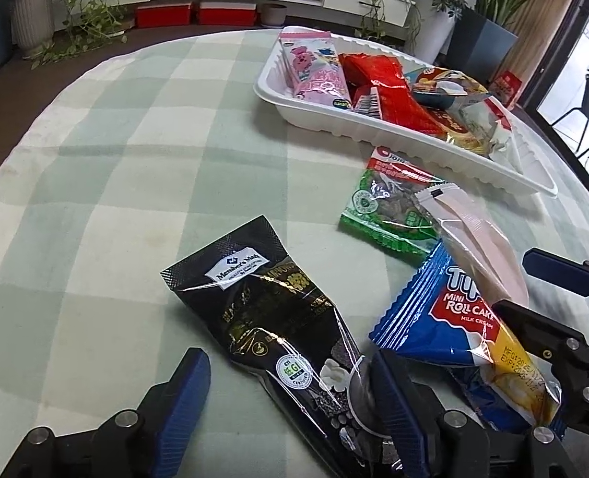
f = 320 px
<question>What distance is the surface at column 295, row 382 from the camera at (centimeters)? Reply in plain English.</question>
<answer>From the lens, the surface at column 295, row 382 is about 10.8 cm away.</answer>
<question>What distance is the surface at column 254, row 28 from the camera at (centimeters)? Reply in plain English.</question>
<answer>From the lens, the surface at column 254, row 28 is about 162.2 cm away.</answer>
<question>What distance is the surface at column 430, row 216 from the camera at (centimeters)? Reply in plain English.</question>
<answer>From the lens, the surface at column 430, row 216 is about 17.2 cm away.</answer>
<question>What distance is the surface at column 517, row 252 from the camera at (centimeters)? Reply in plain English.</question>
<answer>From the lens, the surface at column 517, row 252 is about 20.3 cm away.</answer>
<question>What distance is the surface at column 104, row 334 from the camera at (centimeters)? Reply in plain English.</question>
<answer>From the lens, the surface at column 104, row 334 is about 11.6 cm away.</answer>
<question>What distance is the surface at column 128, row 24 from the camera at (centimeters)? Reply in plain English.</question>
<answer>From the lens, the surface at column 128, row 24 is about 142.1 cm away.</answer>
